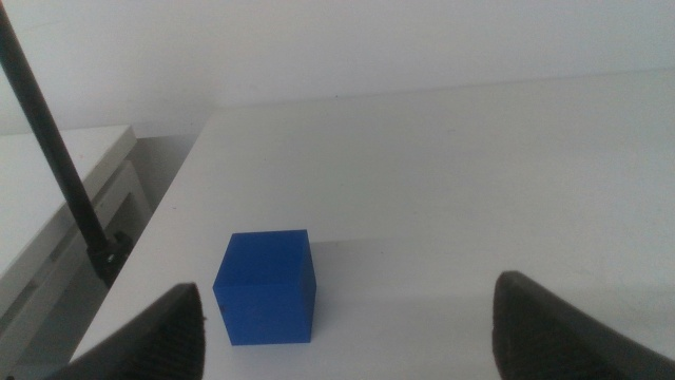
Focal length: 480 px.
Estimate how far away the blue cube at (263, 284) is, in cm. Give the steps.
Physical size ≈ 6.4 cm
Edges: (262, 232), (266, 343)
Apparent size = √((266 − 262)² + (343 − 232)²) = 111 px
Depth = focal length × physical size / apparent size = 480 × 6.4 / 111 = 27.7 cm
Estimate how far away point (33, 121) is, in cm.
38.6
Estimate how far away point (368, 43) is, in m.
0.57
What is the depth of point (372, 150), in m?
0.48
